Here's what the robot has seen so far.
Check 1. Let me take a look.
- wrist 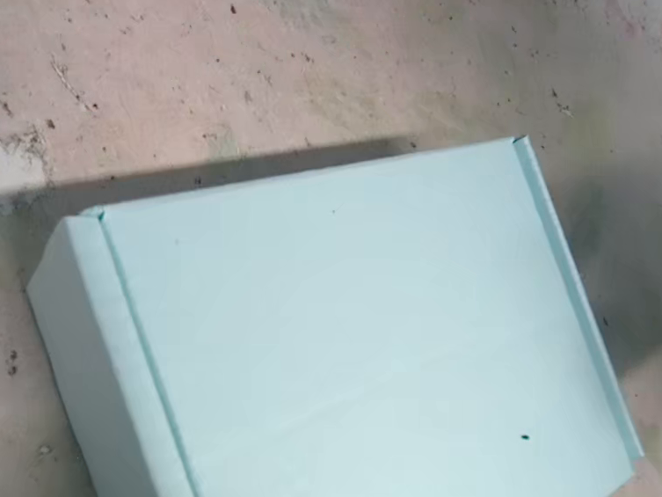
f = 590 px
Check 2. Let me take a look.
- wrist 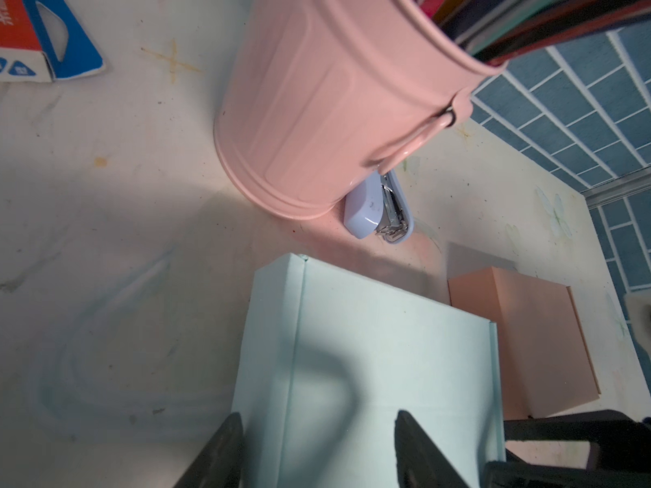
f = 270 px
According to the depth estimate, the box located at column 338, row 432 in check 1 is 13 cm from the camera.
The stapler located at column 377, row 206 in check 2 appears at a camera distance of 19 cm.
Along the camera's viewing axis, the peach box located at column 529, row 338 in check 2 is 21 cm out.
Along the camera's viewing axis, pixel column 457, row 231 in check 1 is 18 cm out.
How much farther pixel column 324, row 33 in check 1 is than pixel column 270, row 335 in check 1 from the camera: 11 cm.
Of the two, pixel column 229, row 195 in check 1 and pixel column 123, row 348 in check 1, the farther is pixel column 229, row 195 in check 1.
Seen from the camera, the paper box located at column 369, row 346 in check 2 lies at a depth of 11 cm.
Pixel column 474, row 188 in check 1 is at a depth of 19 cm.
